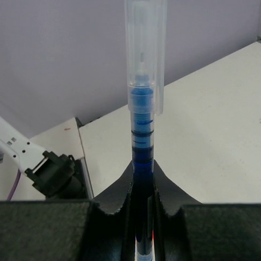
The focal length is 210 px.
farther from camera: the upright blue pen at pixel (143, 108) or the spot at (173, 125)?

the spot at (173, 125)

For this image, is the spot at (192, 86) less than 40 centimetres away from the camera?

no

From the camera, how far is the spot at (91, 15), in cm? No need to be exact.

58 centimetres

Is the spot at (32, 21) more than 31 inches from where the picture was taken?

no

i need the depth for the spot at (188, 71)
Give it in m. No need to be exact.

0.78 metres

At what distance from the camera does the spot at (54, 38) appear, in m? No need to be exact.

0.58 metres

